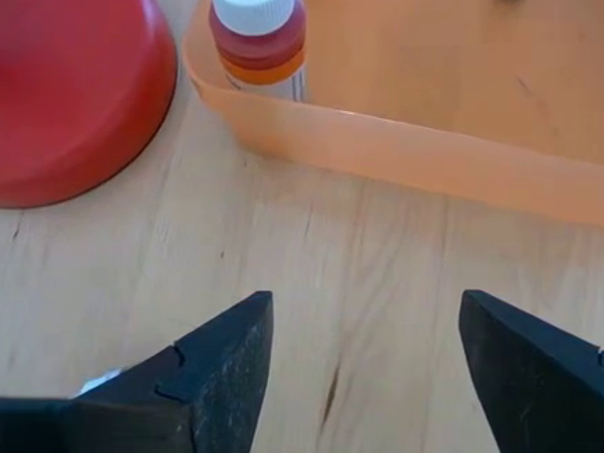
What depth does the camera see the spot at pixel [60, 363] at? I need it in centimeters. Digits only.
20.3
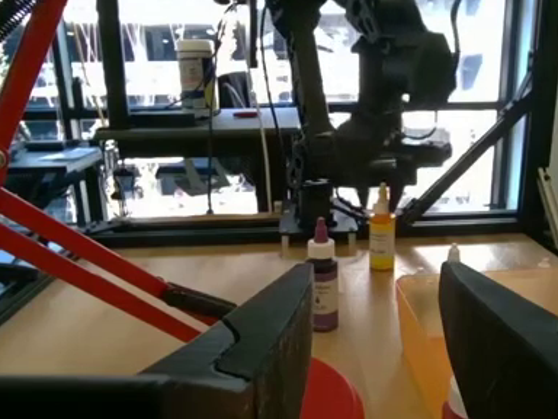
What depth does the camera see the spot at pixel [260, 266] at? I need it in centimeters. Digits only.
68.1
